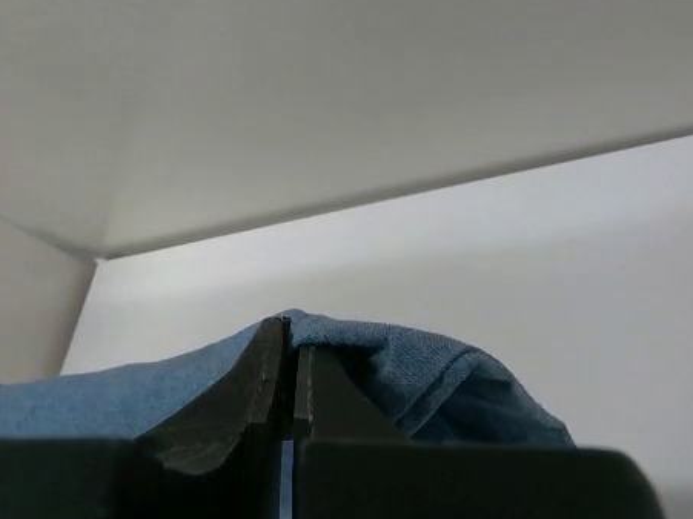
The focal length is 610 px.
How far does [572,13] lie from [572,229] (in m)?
0.192

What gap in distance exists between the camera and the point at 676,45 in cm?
45.4

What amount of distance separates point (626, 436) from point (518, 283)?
15.8 cm

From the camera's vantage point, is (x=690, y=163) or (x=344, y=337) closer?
(x=344, y=337)

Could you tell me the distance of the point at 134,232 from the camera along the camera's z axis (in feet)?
2.804

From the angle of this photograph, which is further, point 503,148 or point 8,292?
point 8,292

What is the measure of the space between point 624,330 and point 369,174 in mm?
300

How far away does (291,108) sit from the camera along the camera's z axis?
56.4 cm

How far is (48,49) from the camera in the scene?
51.7cm

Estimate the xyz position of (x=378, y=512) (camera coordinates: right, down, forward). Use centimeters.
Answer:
(0.2, 1.3, 3.1)

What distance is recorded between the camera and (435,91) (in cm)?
52.6

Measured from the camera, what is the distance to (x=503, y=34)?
0.460 m

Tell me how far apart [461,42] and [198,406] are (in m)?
0.441

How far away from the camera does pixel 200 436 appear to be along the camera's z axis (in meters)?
0.077

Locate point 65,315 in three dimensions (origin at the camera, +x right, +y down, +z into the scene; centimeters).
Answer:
(-44.1, 8.8, 92.3)

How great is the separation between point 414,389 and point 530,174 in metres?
0.526

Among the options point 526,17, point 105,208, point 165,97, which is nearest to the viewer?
point 526,17

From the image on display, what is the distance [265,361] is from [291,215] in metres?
0.655

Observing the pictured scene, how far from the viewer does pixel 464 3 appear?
436mm

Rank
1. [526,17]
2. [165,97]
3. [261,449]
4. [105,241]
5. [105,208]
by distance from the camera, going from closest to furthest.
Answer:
[261,449]
[526,17]
[165,97]
[105,208]
[105,241]

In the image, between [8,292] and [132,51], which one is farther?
[8,292]

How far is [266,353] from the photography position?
116 millimetres

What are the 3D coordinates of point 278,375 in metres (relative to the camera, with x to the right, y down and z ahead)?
(-0.012, 0.020, 0.105)
